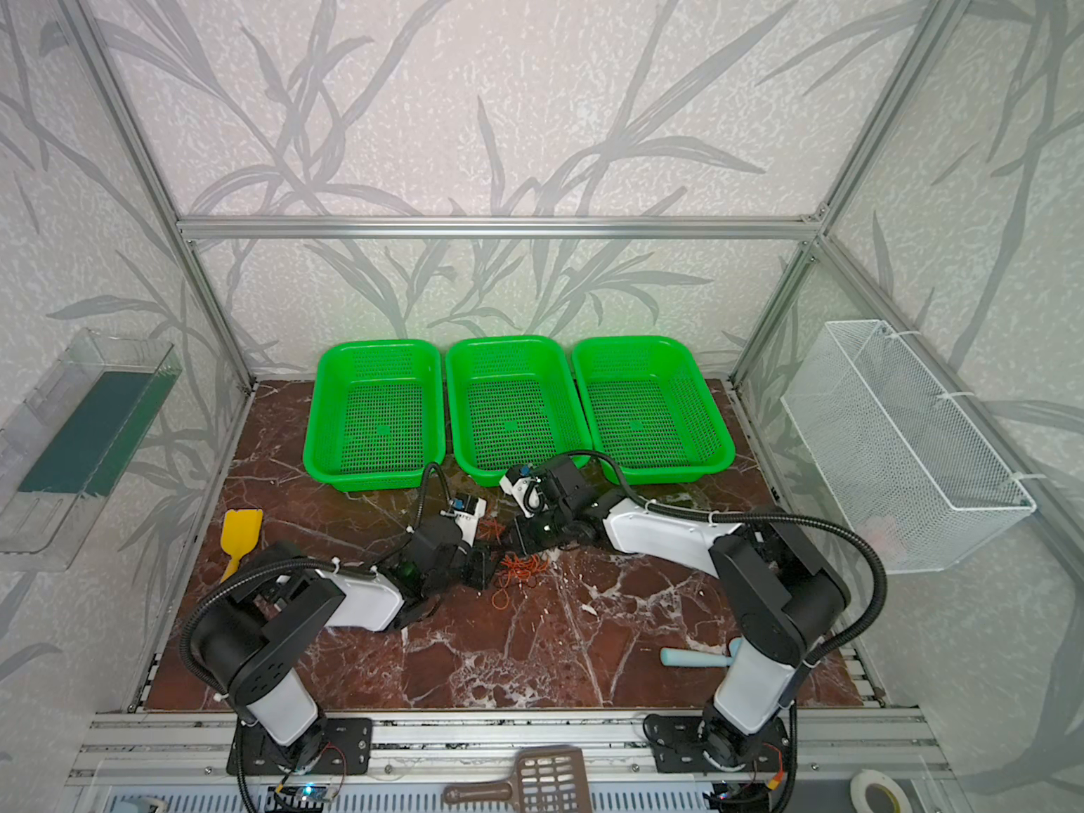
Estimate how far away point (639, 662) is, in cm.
83.3
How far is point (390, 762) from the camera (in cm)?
74.1
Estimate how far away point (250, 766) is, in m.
0.729
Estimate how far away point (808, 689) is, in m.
0.809
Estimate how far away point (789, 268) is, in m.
1.045
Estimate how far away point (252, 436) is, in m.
1.132
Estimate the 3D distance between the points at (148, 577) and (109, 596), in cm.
9.9
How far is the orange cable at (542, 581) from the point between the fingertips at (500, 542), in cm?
10.3
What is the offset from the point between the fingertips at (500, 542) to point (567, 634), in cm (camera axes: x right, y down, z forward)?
10.8, 14.1, -5.5
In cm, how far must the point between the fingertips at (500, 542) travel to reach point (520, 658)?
18.9
